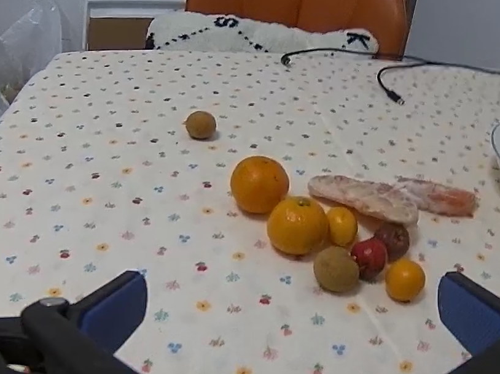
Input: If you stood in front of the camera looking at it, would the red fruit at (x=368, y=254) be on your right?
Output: no
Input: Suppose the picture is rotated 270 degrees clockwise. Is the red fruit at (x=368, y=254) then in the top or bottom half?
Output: top
